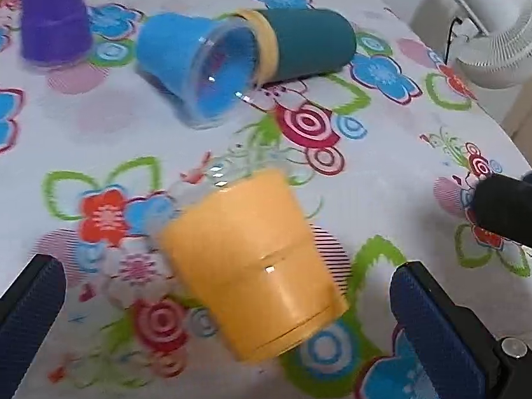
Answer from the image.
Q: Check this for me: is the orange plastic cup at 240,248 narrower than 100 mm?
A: Yes
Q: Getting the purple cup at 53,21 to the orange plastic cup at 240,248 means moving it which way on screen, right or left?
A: right
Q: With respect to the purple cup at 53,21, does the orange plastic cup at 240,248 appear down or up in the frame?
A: down
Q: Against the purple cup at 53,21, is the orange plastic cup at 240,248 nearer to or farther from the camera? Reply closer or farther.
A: closer
